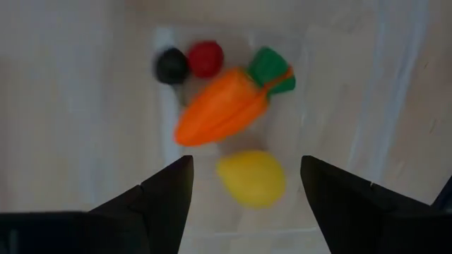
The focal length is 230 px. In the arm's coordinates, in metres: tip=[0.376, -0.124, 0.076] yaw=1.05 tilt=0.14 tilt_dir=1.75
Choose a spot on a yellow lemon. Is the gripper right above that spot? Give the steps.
Yellow lemon: at (250, 171)
Where the gripper would land: (235, 139)
Error right in the image ≈ 0.010 m
Error up in the image ≈ -0.023 m
Image right, in the arm's axes = (cos(yaw), sin(yaw)) = (cos(1.05), sin(1.05)) = (0.498, 0.867)
Image up, in the arm's axes = (-sin(yaw), cos(yaw)) = (-0.867, 0.498)
Move = error right * image right + error up * image up = 0.010 * (0.498, 0.867) + (-0.023) * (-0.867, 0.498) = (0.025, -0.003) m
Goal = tip + move = (0.376, -0.124) + (0.025, -0.003) = (0.401, -0.127) m
Length of the move = sqrt(0.025^2 + (-0.003)^2) = 0.025 m
Lined up (within 0.02 m)? 0.025 >= 0.02, so no
